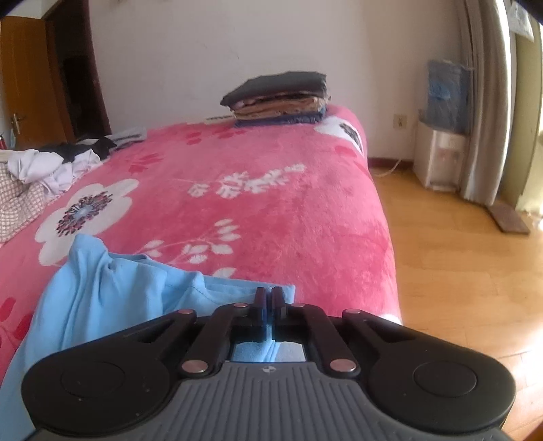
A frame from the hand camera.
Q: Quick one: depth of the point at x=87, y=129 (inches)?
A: 84.6
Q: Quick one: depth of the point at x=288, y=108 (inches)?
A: 23.2
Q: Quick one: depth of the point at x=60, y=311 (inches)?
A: 6.4
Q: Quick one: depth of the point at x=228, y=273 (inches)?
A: 8.6
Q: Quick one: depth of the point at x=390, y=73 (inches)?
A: 45.5
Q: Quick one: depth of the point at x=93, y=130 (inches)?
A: 80.9
